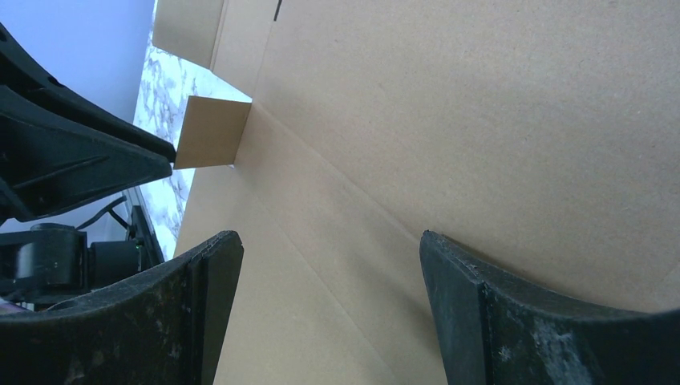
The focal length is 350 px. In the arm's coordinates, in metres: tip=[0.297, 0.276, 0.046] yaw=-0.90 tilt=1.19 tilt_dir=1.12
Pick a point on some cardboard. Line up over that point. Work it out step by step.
Cardboard: pixel (216, 116)
Spot straight below the gripper: (383, 238)
Offset right in the image ≈ -0.137 m
Offset up in the image ≈ 0.092 m
Image right, in the arm's axes = (cos(yaw), sin(yaw)) = (cos(-0.90), sin(-0.90)) = (0.622, -0.783)
Image up, in the arm's axes = (-sin(yaw), cos(yaw)) = (0.783, 0.622)
Move = offset right * image right + offset up * image up = -0.137 * (0.622, -0.783) + 0.092 * (0.783, 0.622) = (-0.013, 0.164) m
Goal = tip + move = (0.297, 0.276) + (-0.013, 0.164) = (0.284, 0.440) m
Length of the move = sqrt((-0.013)^2 + 0.164^2) = 0.165 m
Lined up before the move (within 0.02 m)? 0.165 >= 0.02, so no
